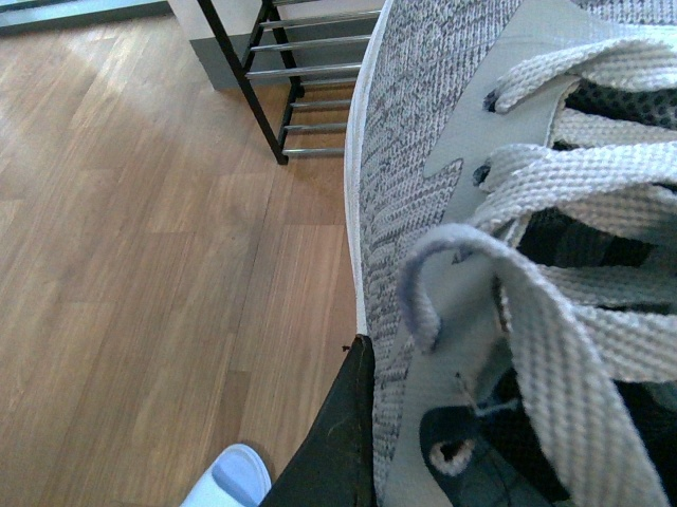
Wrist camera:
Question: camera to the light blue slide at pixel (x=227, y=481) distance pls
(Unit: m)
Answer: 0.523 m

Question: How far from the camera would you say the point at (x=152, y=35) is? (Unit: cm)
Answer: 112.2 cm

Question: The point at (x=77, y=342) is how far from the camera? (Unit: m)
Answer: 0.689 m

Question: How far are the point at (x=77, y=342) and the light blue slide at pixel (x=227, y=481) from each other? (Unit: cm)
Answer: 36.2 cm

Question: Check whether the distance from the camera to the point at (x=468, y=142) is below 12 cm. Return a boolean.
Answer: true

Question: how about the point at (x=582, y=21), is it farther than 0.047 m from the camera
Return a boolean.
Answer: true

